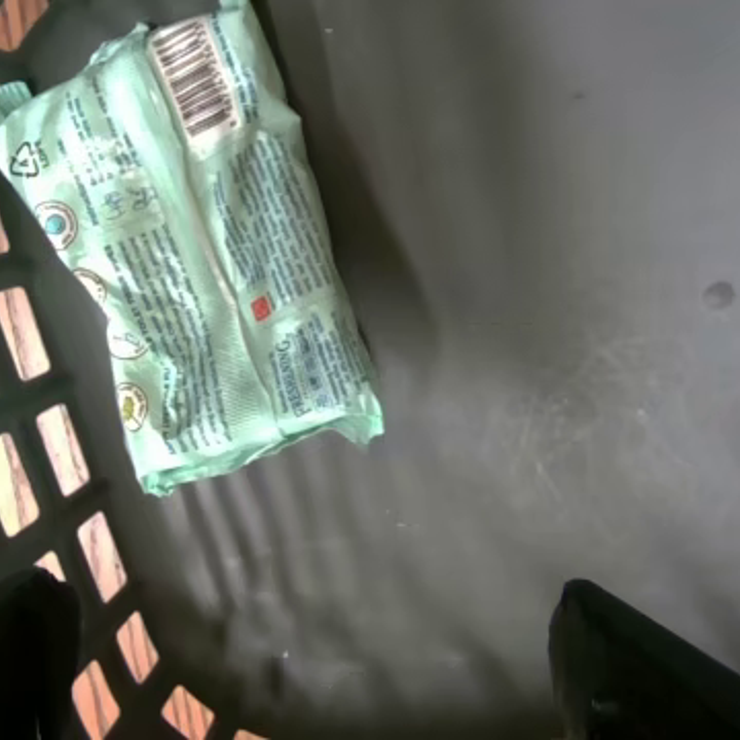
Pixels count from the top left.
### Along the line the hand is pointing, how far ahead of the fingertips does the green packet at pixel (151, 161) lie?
approx. 10.2 centimeters

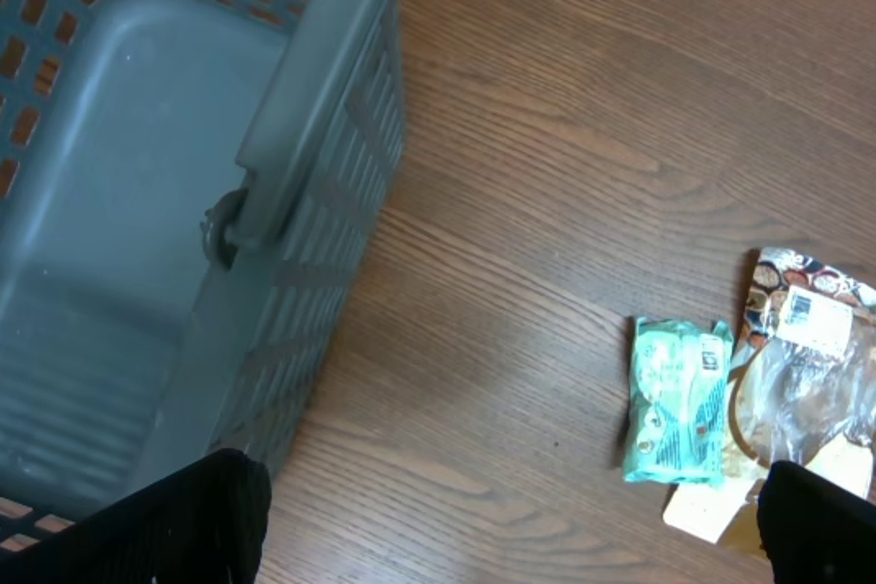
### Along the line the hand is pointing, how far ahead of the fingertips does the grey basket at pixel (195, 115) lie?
approx. 32.9 centimeters

